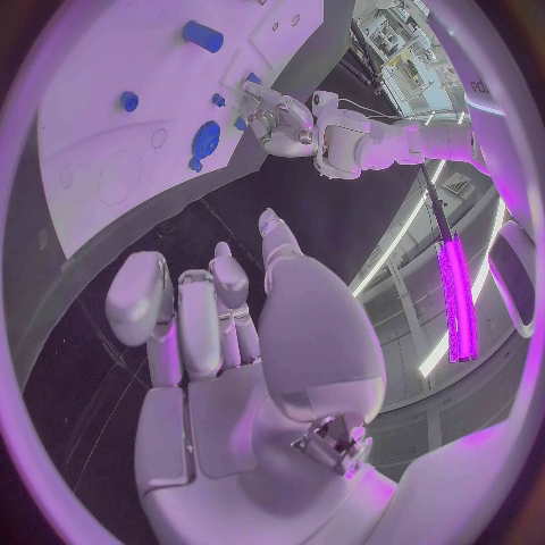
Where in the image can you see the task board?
(103, 136)

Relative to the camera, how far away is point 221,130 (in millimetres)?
254

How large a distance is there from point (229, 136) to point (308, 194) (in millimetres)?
792

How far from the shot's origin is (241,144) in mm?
384

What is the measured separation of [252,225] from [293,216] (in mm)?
285

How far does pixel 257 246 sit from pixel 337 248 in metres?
0.639

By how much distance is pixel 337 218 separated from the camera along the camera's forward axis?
1057 millimetres

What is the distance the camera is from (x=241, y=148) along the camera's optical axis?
0.400 m

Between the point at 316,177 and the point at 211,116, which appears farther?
the point at 316,177

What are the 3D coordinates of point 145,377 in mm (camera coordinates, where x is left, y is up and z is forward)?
(554, -385, 504)

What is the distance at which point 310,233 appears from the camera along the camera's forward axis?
1.072 metres

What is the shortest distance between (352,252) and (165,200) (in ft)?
4.254

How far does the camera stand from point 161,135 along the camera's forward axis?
0.461 ft

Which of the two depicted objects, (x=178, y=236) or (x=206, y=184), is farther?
(x=178, y=236)

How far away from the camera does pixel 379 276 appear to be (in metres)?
2.598

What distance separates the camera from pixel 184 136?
18.0cm

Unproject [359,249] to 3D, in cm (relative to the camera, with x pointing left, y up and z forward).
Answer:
(-78.7, 16.0, 116.2)

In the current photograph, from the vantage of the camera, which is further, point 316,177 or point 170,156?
point 316,177
